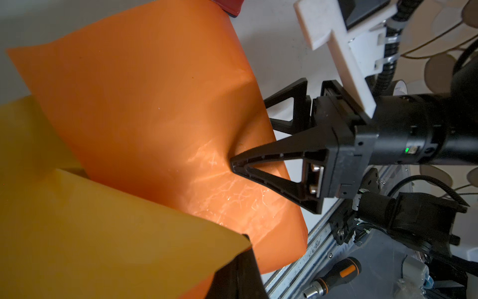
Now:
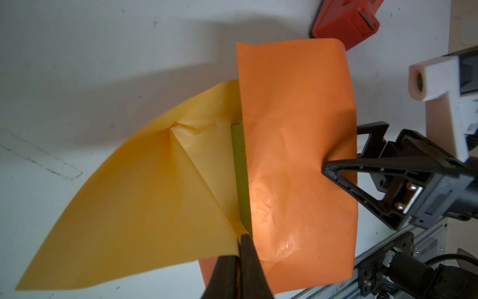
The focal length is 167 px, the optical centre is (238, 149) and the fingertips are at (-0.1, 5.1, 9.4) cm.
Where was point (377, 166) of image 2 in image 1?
[277, 151]
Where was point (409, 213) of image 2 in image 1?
[321, 196]
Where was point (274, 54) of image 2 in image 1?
[89, 44]
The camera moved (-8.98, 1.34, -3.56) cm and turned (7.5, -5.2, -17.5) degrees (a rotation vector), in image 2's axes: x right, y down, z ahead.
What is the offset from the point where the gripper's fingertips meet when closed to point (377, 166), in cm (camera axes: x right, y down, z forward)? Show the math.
Match in image 1: (277, 151)
Lens distortion: small
With the camera's turn undone = (277, 151) rotated by (-7.5, 5.2, 17.5) degrees = (288, 188)
Disparity in x = 288 - 377 = -89 px
Pixels from centre = 288 - 238 = 50 px
Depth = (focal length * move right - pixels from centre * move ahead) / disparity = (167 * (-8.98) - 50 * (-3.56)) / (-89) = (-1499.66 - (-178)) / (-89) = -1321.66 / (-89) = 14.9 cm
Right of the camera = (x - centre x) * depth / focal length = (377 - 238) * 14.9 / 167 = 12.4 cm
Down from the camera = (y - centre y) * depth / focal length = (166 - 149) * 14.9 / 167 = 1.5 cm
Offset = (right, down, depth) - fingertips = (12.4, 1.5, 14.9) - (-0.1, 5.1, 9.4) = (12.5, -3.6, 5.5) cm
Would closing now pinch that exact spot? no
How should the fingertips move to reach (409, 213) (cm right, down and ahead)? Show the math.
Match in image 1: (321, 196)
Lens distortion: small
With the camera's turn undone = (321, 196) rotated by (-7.5, 5.2, 17.5) degrees = (322, 252)
Disparity in x = 322 - 409 = -87 px
Pixels from centre = 322 - 238 = 84 px
Depth = (focal length * move right - pixels from centre * move ahead) / disparity = (167 * (-8.98) - 84 * (-3.56)) / (-87) = (-1499.66 - (-299.04)) / (-87) = -1200.62 / (-87) = 13.8 cm
Right of the camera ≈ 14.2 cm
Down from the camera ≈ 5.0 cm
Offset = (right, down, depth) - fingertips = (14.2, 5.0, 13.8) - (-0.1, 5.1, 9.4) = (14.3, -0.1, 4.4) cm
Would closing now pinch that exact spot? no
